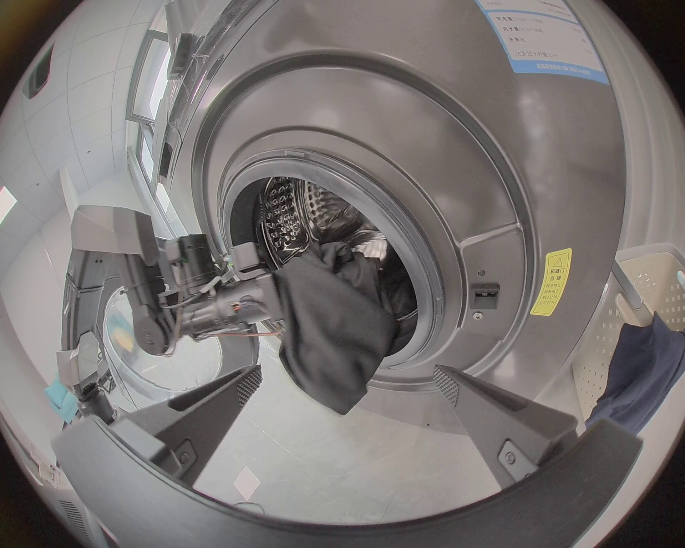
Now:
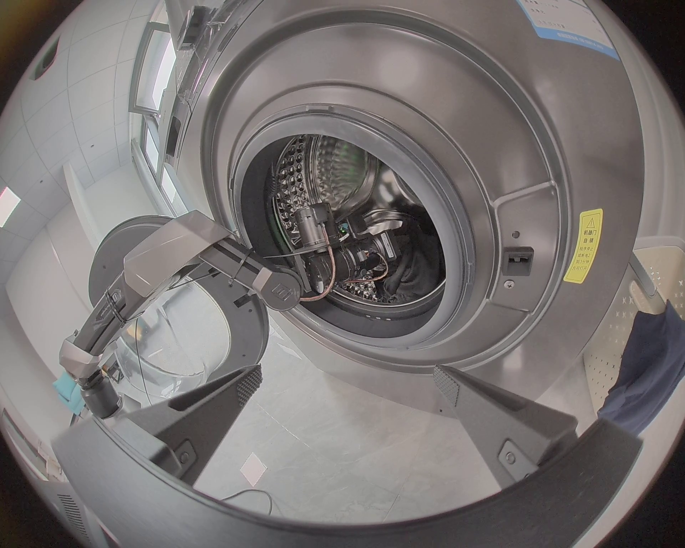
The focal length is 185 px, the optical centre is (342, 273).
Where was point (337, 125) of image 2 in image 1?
[312, 171]
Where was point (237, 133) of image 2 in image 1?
[224, 166]
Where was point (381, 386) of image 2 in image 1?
[370, 401]
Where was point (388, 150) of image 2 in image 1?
[358, 197]
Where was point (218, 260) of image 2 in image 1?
moved
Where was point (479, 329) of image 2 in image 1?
[453, 353]
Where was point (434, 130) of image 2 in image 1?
[401, 177]
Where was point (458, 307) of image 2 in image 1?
[431, 334]
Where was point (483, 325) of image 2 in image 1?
[457, 350]
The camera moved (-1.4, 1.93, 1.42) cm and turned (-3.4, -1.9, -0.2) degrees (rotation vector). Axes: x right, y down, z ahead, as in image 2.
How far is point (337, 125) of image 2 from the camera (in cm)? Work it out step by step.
In image 1: (312, 171)
Lens distortion: too large to triangulate
Depth ≈ 10.6 cm
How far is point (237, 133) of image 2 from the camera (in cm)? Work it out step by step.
In image 1: (224, 166)
Lens distortion: too large to triangulate
Depth ≈ 15.6 cm
